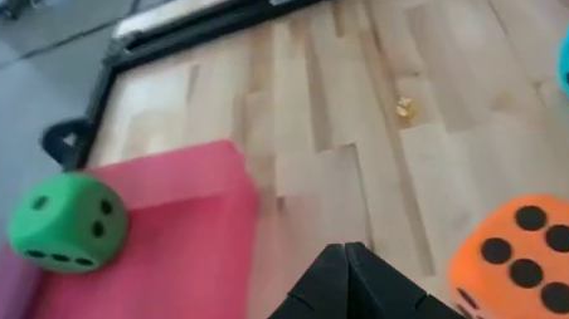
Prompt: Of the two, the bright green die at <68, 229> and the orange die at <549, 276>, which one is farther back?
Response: The bright green die is farther.

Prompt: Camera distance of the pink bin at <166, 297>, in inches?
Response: 15.1 inches.

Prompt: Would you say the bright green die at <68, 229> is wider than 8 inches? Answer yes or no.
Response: No.

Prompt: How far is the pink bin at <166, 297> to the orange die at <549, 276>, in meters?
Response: Just about 0.317 meters.

